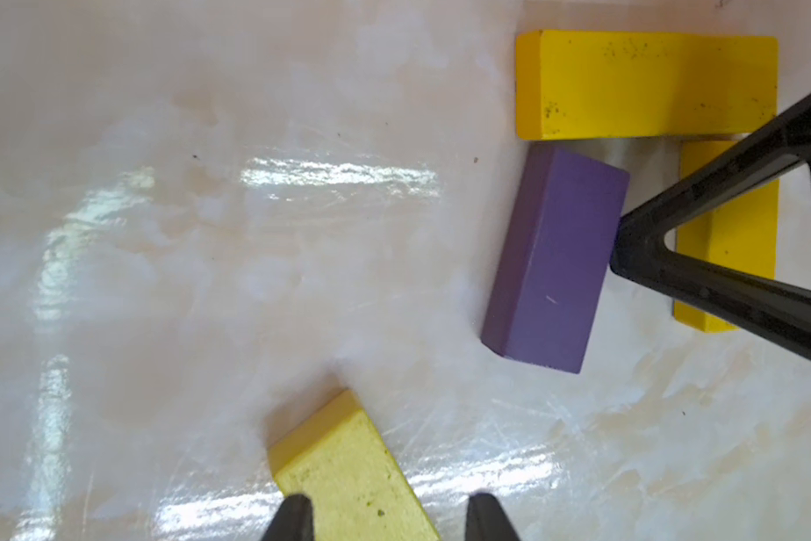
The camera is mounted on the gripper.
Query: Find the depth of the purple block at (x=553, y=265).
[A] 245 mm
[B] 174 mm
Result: [B]
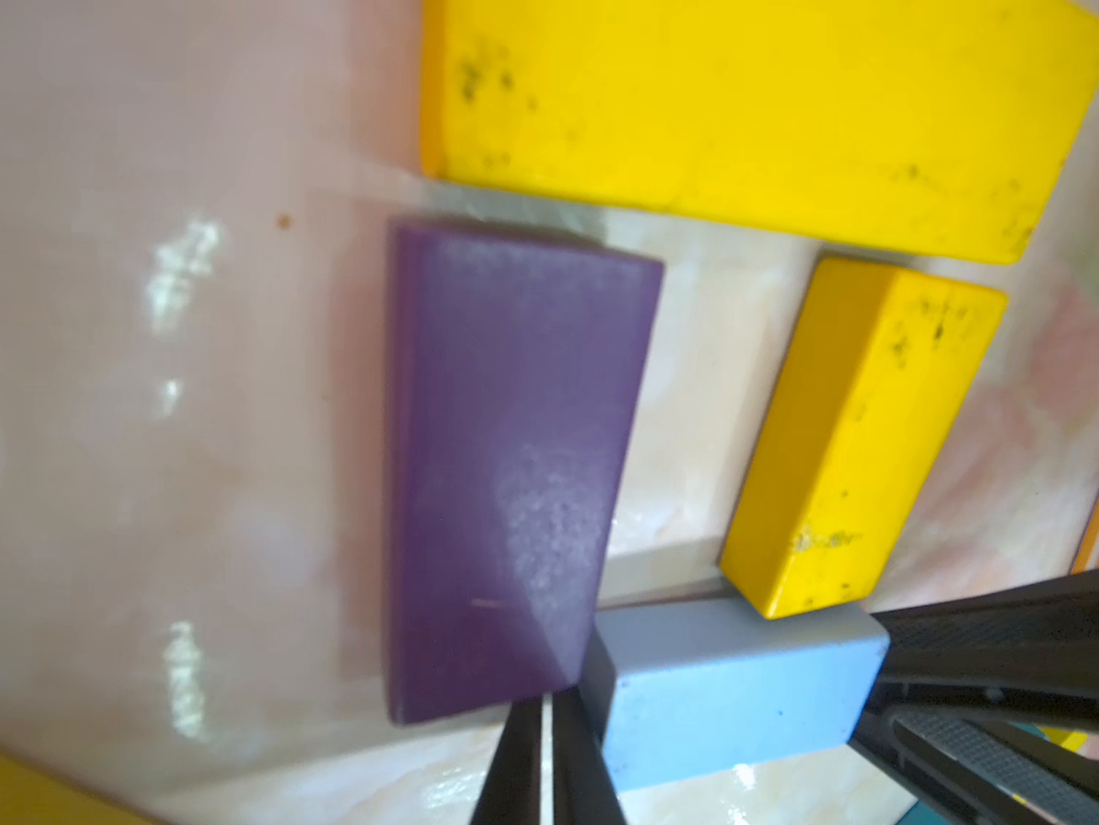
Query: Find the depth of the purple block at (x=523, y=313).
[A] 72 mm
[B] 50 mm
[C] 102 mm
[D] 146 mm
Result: [B]
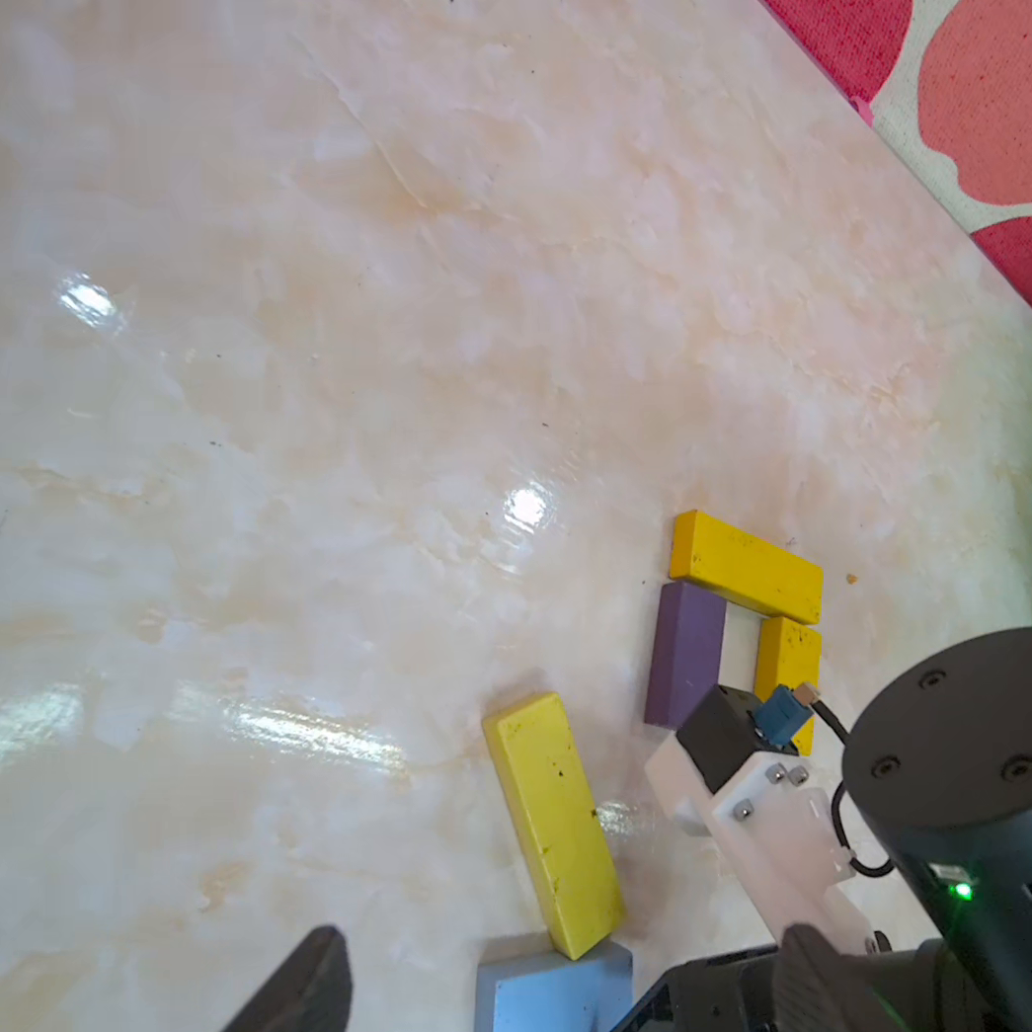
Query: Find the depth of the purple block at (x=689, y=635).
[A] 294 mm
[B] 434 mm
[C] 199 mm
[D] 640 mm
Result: [A]
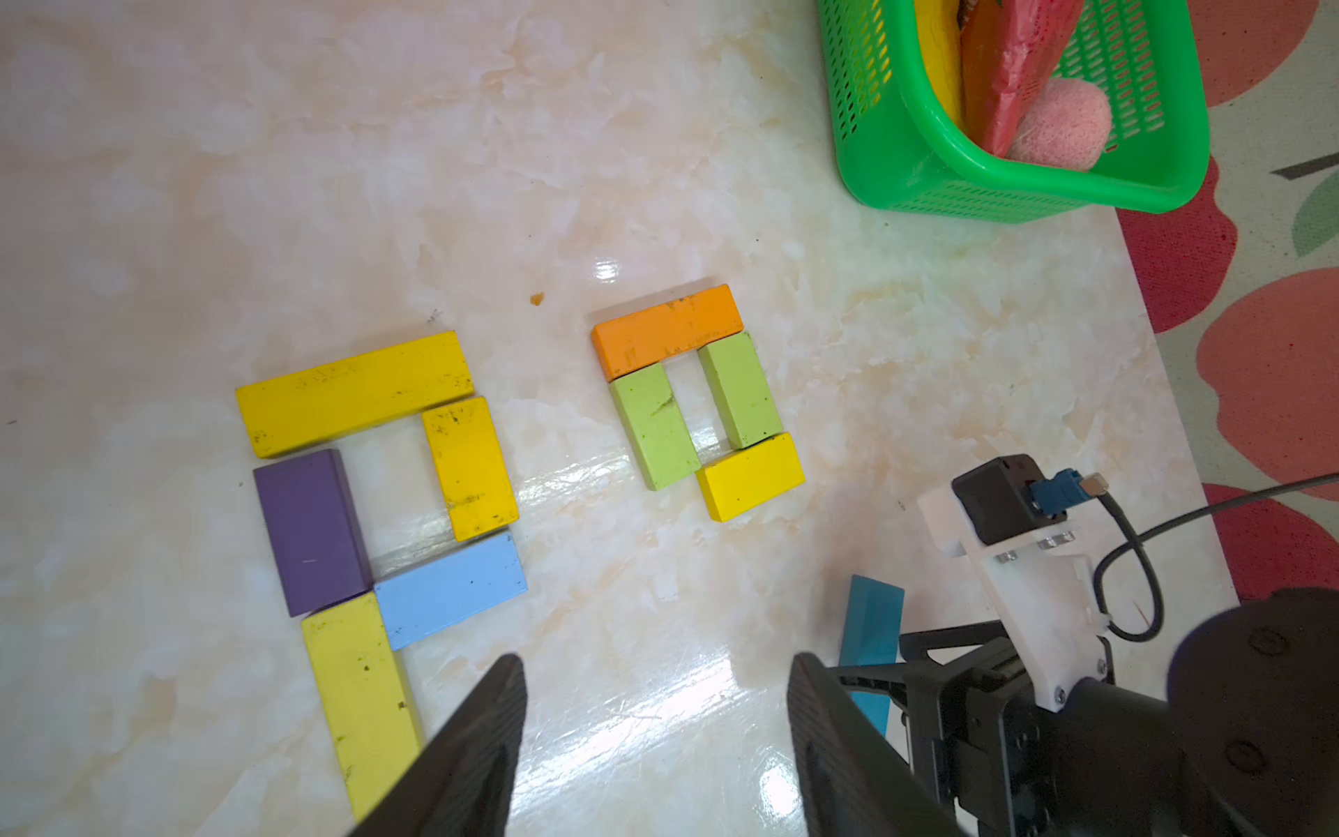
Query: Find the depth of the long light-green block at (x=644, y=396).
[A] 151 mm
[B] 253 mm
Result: [B]
